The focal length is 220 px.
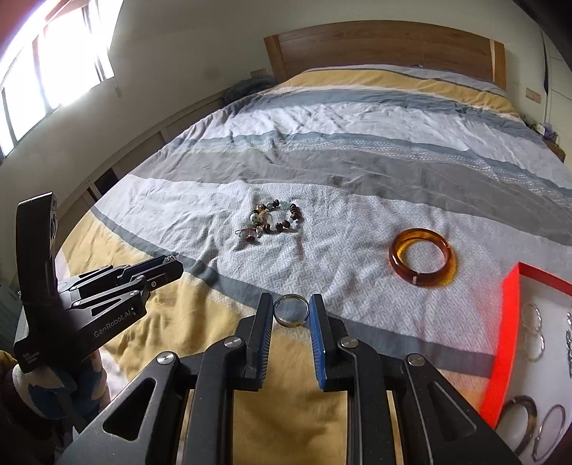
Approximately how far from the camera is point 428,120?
1.628 ft

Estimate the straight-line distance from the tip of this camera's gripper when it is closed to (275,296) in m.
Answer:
0.095

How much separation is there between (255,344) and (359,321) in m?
0.135

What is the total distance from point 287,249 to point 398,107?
0.700 m

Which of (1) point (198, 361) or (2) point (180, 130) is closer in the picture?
(1) point (198, 361)

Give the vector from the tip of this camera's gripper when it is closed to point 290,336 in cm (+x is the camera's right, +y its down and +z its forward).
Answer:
(-0.2, 4.8, 6.1)

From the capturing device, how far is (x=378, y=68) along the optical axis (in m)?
0.910

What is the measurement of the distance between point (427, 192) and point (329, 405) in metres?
0.300

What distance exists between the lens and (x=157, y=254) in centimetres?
31.2

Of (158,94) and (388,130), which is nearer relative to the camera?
(388,130)

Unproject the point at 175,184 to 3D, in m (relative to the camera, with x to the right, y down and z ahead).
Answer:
(-0.289, -0.148, 0.483)

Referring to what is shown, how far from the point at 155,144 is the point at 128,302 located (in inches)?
63.09

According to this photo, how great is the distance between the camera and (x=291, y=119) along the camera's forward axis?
2.060 feet

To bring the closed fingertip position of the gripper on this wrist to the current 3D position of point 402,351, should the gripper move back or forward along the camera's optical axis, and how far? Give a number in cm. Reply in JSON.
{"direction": "forward", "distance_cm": 2.8}

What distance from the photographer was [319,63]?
1249 mm

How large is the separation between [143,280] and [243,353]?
0.119 metres

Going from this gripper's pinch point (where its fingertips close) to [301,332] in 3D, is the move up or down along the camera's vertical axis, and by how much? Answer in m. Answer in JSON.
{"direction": "down", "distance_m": 0.045}

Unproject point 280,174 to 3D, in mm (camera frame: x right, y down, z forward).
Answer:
(-20, -127, 387)

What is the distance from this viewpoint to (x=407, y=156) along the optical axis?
360 mm

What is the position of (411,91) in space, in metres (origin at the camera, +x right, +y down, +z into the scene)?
(0.591, -0.749, 0.770)

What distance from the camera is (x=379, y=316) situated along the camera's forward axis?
186 mm

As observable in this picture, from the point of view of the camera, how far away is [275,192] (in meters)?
0.347

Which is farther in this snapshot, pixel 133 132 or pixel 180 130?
pixel 180 130

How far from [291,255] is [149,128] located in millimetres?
1561

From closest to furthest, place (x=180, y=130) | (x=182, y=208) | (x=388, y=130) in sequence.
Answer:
(x=182, y=208) → (x=388, y=130) → (x=180, y=130)

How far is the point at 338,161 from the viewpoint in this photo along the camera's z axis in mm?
380

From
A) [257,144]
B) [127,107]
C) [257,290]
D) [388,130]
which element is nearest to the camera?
[257,290]
